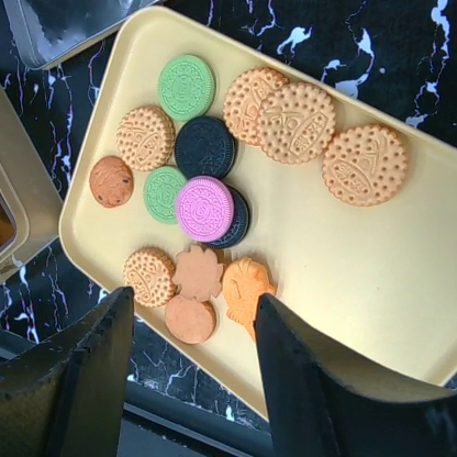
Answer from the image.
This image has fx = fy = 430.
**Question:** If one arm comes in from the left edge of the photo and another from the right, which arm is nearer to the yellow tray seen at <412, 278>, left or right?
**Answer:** right

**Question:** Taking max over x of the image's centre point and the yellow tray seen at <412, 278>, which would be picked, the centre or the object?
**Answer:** the object

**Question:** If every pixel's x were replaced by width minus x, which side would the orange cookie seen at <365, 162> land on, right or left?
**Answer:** left

